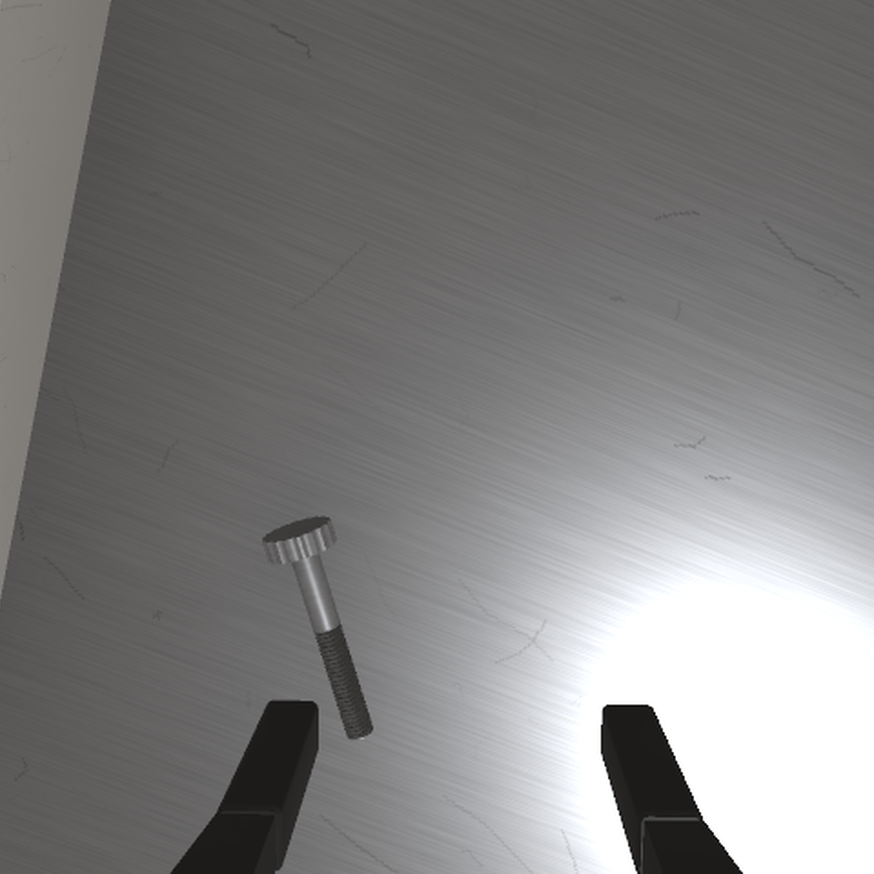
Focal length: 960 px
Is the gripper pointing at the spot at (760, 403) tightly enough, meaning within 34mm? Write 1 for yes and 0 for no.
0
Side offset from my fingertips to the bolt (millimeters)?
About 23mm to the left.
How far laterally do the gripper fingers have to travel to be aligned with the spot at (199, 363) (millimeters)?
Just about 44mm to the left.
